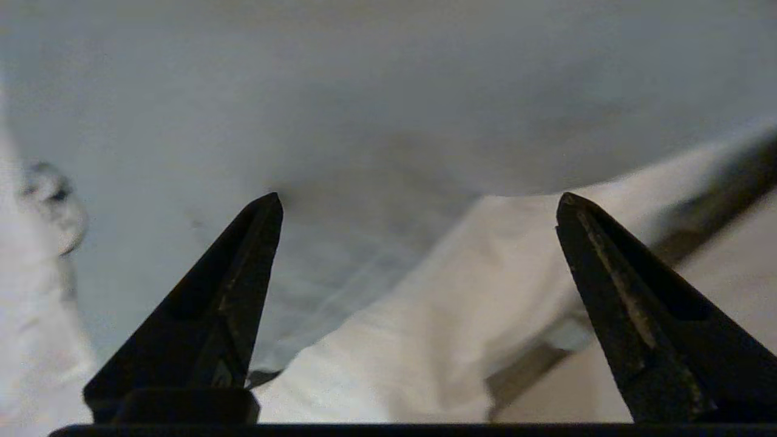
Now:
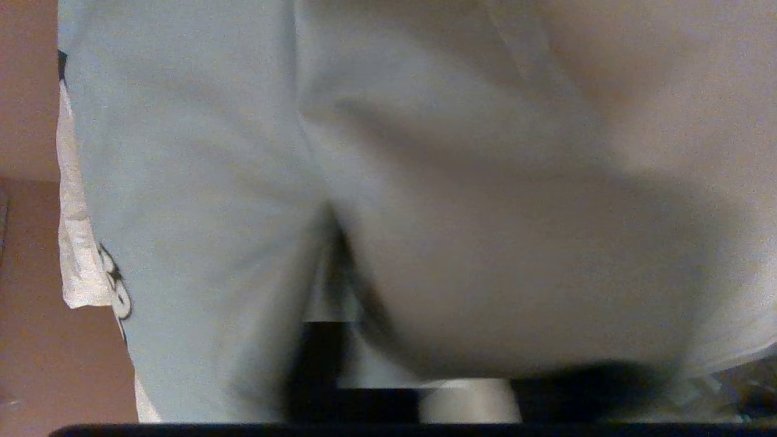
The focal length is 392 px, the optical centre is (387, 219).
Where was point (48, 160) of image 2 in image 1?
out of view
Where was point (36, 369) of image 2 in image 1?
out of view
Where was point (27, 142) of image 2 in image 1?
out of view
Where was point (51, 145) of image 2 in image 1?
out of view
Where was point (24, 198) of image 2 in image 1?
out of view
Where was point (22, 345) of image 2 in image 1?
out of view
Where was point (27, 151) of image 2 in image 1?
out of view
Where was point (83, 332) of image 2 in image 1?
out of view
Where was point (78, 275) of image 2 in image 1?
out of view
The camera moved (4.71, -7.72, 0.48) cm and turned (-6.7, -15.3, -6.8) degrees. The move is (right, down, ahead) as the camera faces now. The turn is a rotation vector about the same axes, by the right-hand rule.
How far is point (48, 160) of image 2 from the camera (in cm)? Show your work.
Same point in image 1: out of view, so can't triangulate
Estimated depth: about 237.8 cm
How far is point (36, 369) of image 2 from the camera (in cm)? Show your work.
Same point in image 1: out of view, so can't triangulate
Estimated depth: about 197.3 cm
